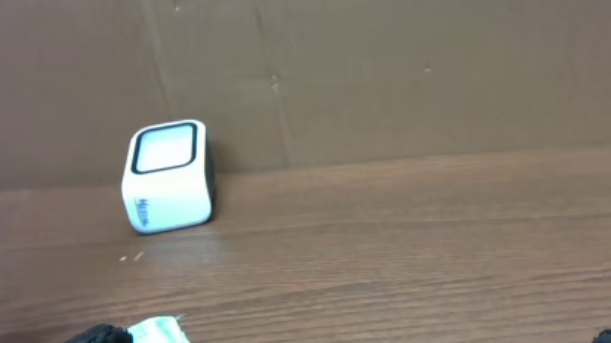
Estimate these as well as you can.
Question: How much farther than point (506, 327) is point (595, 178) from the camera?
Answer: Point (595, 178) is 16.3 centimeters farther back.

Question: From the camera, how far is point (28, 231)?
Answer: Depth: 62.1 centimeters.

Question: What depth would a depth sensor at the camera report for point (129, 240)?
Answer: Roughly 54.9 centimeters.

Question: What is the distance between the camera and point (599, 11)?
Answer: Point (599, 11) sits about 50.1 centimeters away.

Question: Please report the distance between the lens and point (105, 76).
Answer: Depth: 66.2 centimeters.

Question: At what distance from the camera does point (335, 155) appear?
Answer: It's 64.4 centimeters away.

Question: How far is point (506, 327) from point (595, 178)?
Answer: About 26.0 centimeters, straight-line.

